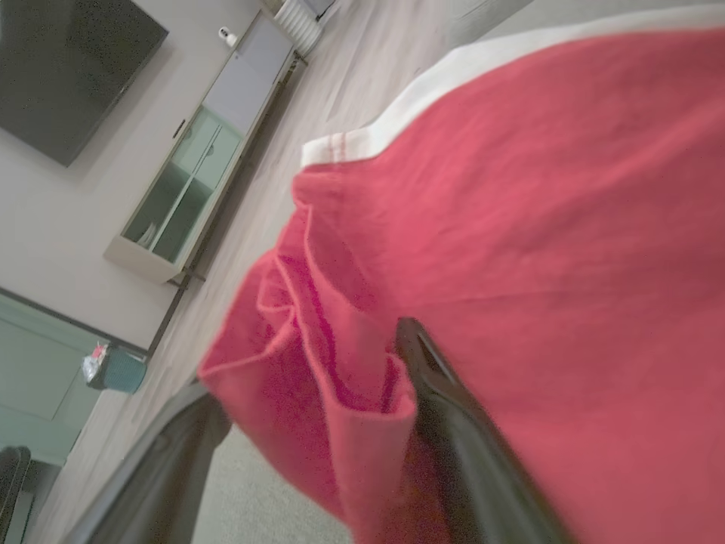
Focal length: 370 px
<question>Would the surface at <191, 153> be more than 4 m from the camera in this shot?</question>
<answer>No</answer>
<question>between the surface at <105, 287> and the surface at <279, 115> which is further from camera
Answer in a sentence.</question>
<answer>That's the surface at <279, 115>.</answer>
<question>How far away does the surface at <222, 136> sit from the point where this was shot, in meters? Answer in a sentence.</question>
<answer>It's roughly 2.25 m from the lens.</answer>
